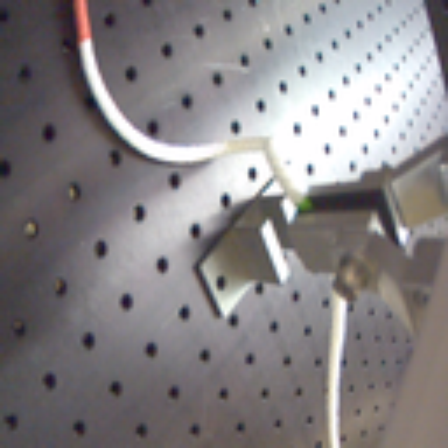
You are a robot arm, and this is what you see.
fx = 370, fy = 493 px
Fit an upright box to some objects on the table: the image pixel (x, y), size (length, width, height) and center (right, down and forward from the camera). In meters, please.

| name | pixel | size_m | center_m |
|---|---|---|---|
| metal bracket | [253, 246] | [0.066, 0.031, 0.029] | [0.021, 0.012, 0.215] |

